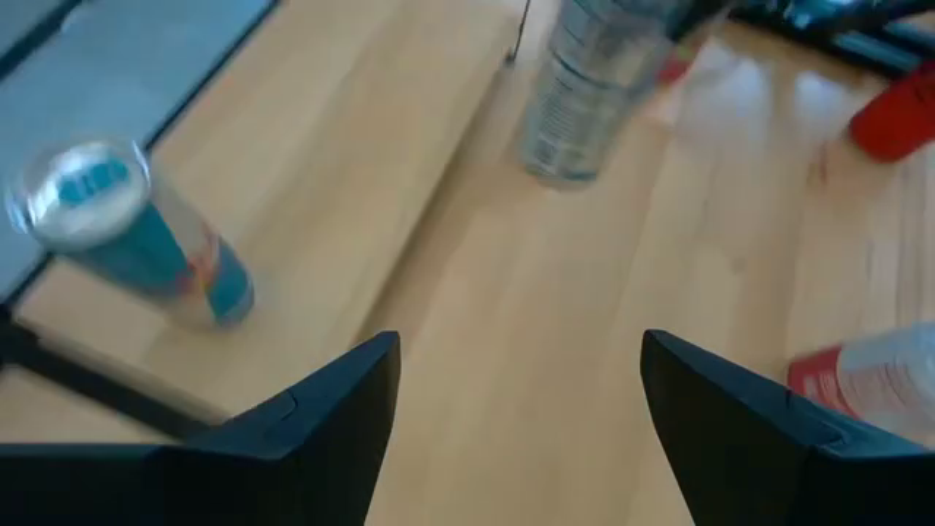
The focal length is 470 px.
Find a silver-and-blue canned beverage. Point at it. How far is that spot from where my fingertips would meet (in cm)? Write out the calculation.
Where the fingertips would meet: at (515, 350), depth ≈ 11.0 cm
Silver-and-blue canned beverage: at (98, 209), depth ≈ 17.9 cm
Forward = object depth − fingertip depth = 17.9 − 11.0 = 6.9 cm
Right of the fingertips ≈ -15.3 cm
Down from the fingertips ≈ -4.1 cm
Distance = √(forward² + right² + down²) = √(6.9² + (-15.3)² + (-4.1)²) = 17.3 cm
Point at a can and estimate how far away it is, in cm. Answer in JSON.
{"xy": [608, 48], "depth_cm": 18.0}
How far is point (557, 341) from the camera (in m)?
0.37
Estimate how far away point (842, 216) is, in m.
0.45
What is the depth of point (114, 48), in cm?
140.2
